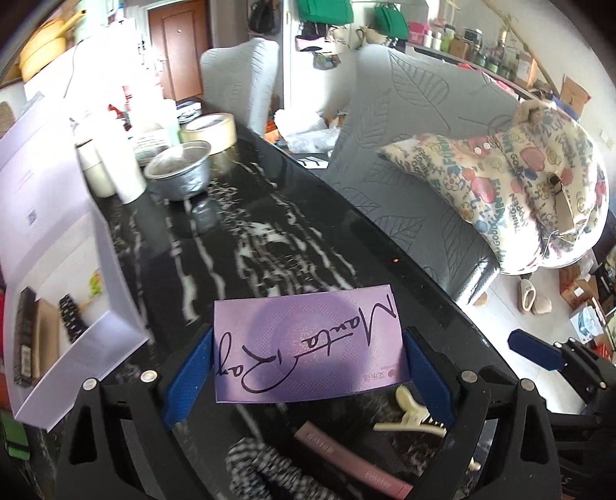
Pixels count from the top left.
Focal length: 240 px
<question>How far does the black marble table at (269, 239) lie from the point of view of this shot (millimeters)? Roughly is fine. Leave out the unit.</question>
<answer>244</answer>
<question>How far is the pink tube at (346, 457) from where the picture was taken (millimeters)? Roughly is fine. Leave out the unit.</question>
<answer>116</answer>
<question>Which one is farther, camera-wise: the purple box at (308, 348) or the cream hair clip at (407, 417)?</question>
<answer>cream hair clip</answer>
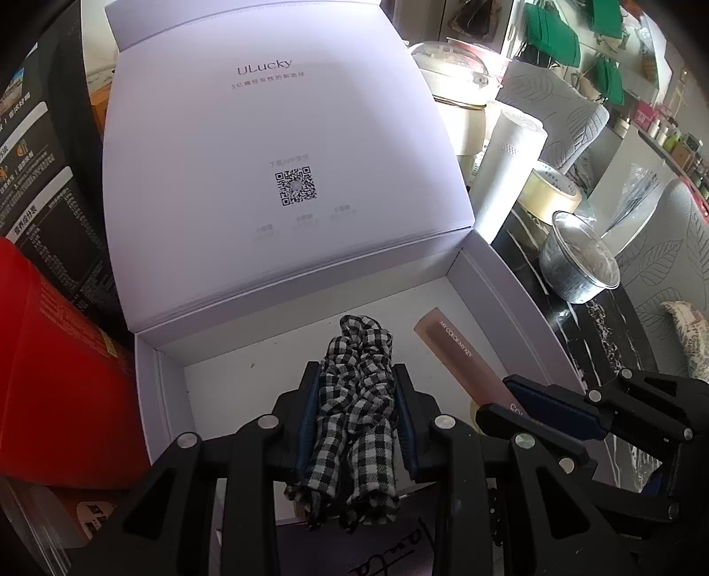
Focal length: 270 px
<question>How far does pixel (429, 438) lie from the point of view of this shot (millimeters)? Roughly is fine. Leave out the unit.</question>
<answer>72</answer>
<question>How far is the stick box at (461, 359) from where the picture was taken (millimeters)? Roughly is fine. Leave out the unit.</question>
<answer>113</answer>
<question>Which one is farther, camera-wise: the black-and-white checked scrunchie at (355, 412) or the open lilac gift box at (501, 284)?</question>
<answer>open lilac gift box</answer>
